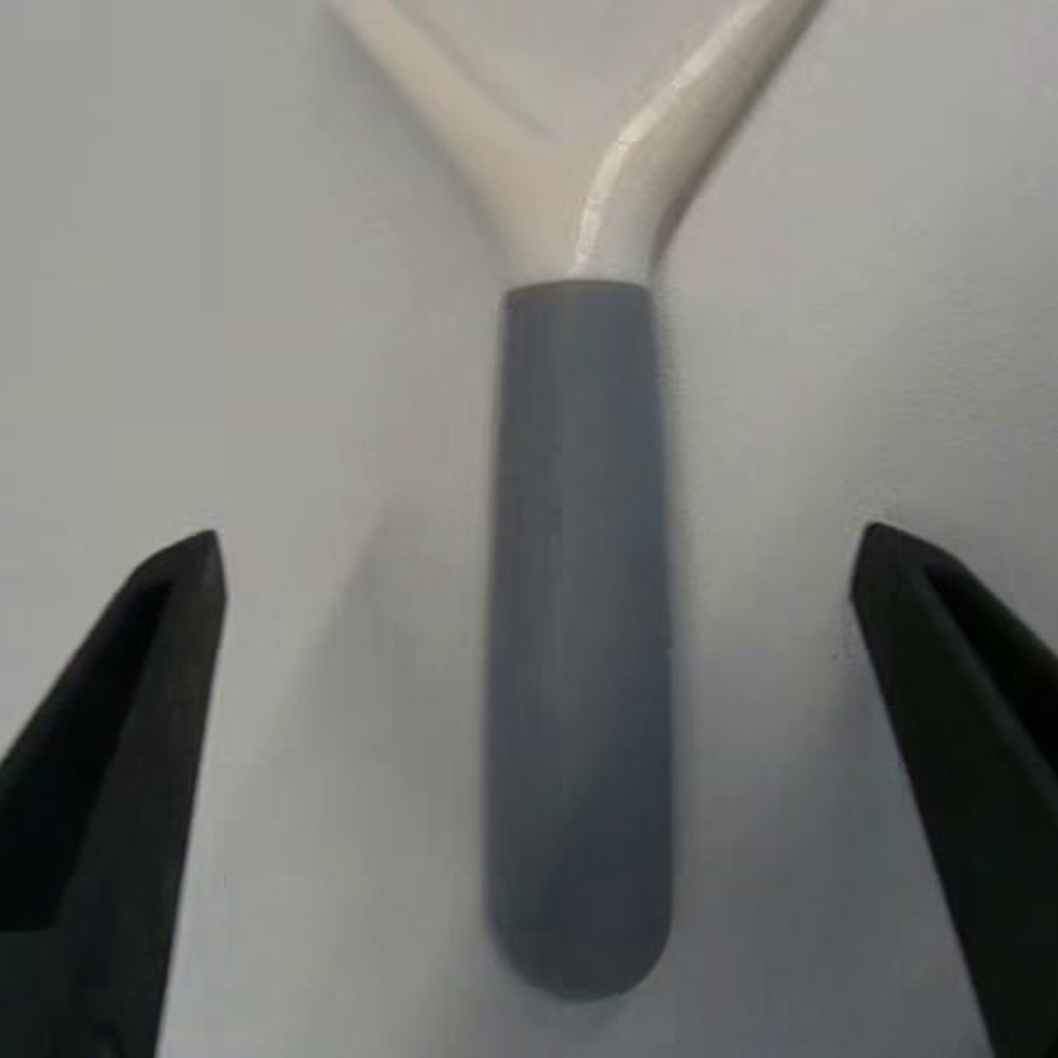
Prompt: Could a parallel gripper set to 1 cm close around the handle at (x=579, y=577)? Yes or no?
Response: No

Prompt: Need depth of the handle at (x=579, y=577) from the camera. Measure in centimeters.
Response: Roughly 13.6 cm

